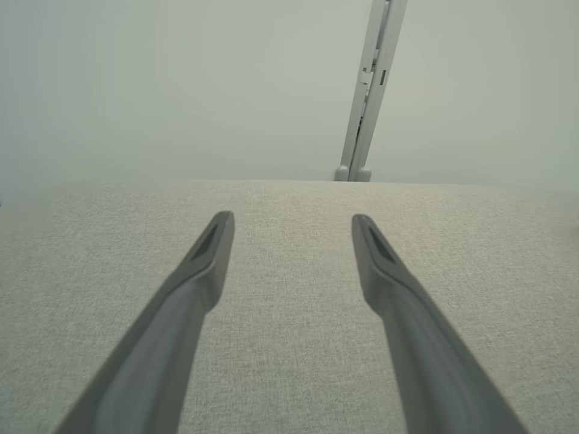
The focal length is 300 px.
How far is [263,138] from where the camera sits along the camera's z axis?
76.8 cm

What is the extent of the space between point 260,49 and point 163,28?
21.0cm

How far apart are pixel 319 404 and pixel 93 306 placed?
200 millimetres

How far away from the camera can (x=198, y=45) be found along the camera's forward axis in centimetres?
62.2

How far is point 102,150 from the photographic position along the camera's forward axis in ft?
2.398

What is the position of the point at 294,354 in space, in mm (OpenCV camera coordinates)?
(4, 106, 230)

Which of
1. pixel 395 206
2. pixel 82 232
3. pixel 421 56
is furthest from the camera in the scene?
pixel 421 56

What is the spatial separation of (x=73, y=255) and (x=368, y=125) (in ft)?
2.328

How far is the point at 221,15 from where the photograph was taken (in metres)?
0.594

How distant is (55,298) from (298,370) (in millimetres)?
219

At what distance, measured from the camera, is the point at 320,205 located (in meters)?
0.408

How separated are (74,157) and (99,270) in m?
0.621

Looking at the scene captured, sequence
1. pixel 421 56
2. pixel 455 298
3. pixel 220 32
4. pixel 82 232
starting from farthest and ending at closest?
pixel 421 56, pixel 220 32, pixel 82 232, pixel 455 298

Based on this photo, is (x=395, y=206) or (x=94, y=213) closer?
(x=94, y=213)

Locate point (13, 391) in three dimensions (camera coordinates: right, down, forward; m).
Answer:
(-0.189, 0.120, 0.190)

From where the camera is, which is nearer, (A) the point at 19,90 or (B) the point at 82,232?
(B) the point at 82,232

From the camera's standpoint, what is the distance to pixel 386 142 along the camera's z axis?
0.817 metres

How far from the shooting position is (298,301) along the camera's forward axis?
0.269m

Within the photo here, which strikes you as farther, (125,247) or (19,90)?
(19,90)

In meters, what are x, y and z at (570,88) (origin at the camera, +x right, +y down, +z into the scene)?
(0.760, -0.347, 0.759)

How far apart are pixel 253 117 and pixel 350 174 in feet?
1.067

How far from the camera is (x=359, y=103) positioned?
743 millimetres

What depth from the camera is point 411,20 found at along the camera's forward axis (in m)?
0.644
